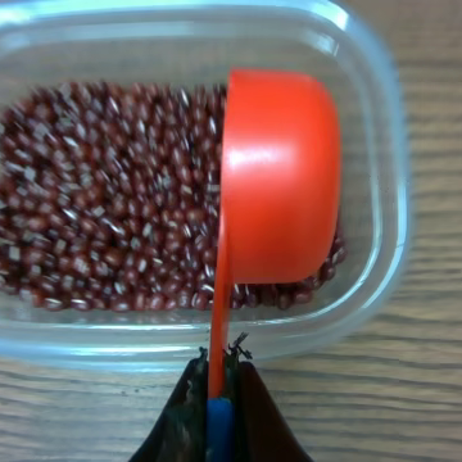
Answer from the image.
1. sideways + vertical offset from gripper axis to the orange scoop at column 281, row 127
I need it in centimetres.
right 1.2 cm and up 5.2 cm
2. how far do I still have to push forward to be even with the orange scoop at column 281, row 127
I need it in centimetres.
2.8 cm
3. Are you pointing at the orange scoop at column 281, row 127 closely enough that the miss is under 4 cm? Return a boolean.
false
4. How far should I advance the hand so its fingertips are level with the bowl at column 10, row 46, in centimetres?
15.8 cm
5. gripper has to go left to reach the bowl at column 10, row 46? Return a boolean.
true
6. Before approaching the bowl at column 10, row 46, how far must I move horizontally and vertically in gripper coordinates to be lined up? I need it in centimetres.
left 11.4 cm and up 6.8 cm
